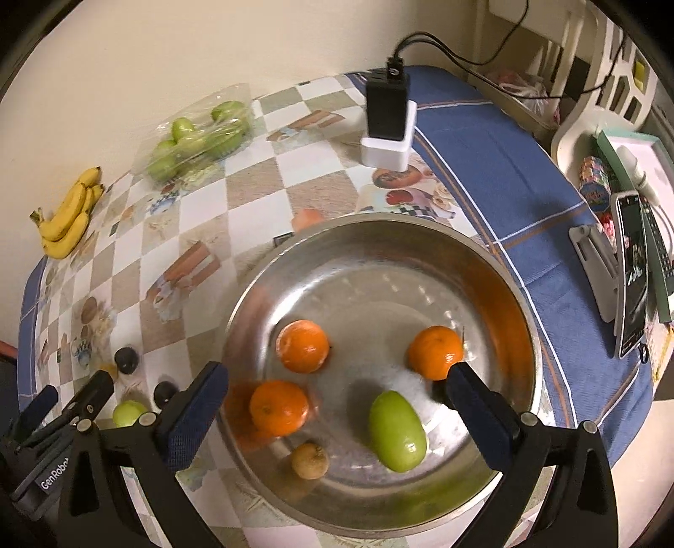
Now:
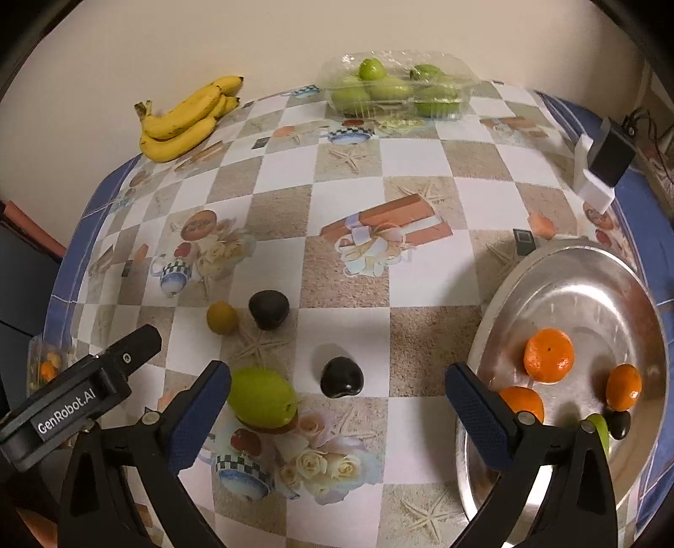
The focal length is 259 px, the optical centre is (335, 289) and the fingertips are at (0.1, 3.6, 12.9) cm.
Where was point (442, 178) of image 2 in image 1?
[219, 217]
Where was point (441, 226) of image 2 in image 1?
[214, 262]
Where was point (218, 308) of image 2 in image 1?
[108, 368]
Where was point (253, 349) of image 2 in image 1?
[129, 389]
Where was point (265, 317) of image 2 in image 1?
[122, 366]
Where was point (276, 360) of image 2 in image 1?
[141, 394]
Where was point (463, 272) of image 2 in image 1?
[229, 295]
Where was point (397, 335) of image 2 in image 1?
[193, 358]
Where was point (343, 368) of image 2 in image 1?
[160, 389]
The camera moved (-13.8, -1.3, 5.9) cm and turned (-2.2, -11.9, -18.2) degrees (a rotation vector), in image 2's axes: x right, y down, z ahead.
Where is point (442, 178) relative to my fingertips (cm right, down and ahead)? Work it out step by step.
Match in image 1: (219, 217)
Lens distortion: too large to triangulate
Estimated depth ≈ 20.6 cm
Right of the camera ≈ 9.8 cm
Down from the camera ≈ -10.1 cm
From the fingertips = (right, down, depth) - fingertips = (9.8, -10.1, 20.6) - (0.1, 3.6, 12.9) = (9.7, -13.7, 7.7) cm
Between the fingers? no
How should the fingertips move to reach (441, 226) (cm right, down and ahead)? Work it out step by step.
Match in image 1: (214, 262)
Lens distortion: too large to triangulate
Estimated depth ≈ 18.9 cm
Right of the camera ≈ 8.4 cm
Down from the camera ≈ -5.0 cm
From the fingertips = (right, down, depth) - fingertips = (8.4, -5.0, 18.9) - (0.1, 3.6, 12.9) = (8.3, -8.6, 6.0) cm
Between the fingers? no
